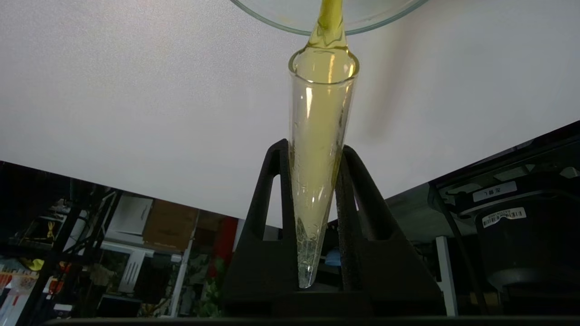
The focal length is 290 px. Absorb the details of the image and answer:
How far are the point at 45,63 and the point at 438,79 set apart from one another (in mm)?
260

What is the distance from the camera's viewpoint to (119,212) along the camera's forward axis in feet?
8.064

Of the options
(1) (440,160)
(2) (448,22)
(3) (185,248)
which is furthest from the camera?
(3) (185,248)

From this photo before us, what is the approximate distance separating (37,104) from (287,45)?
225 mm

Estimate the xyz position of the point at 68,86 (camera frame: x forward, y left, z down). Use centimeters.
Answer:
(21.9, 16.6, -5.6)

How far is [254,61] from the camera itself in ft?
0.588

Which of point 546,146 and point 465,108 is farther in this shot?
point 546,146

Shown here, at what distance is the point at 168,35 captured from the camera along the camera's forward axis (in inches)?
6.65

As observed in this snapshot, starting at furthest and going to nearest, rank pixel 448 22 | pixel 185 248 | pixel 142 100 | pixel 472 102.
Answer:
pixel 185 248 → pixel 142 100 → pixel 472 102 → pixel 448 22

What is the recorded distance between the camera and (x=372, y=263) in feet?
0.244

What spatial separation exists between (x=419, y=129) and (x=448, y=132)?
0.021 m

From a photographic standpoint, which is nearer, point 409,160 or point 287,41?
point 287,41

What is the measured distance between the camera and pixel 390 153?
25.2cm

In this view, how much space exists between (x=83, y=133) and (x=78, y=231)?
1.728m

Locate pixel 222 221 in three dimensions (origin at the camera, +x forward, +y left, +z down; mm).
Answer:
(2854, 633, 590)

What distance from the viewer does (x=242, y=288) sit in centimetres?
7.0

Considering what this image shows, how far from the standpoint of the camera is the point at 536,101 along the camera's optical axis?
0.594 ft

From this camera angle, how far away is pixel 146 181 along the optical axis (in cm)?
37.3

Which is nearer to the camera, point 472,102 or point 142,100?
point 472,102

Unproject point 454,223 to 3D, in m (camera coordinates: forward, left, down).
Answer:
(0.343, -0.198, 0.075)

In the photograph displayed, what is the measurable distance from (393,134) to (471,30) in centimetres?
9.4

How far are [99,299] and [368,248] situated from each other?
2.973 m

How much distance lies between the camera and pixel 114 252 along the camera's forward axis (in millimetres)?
2533
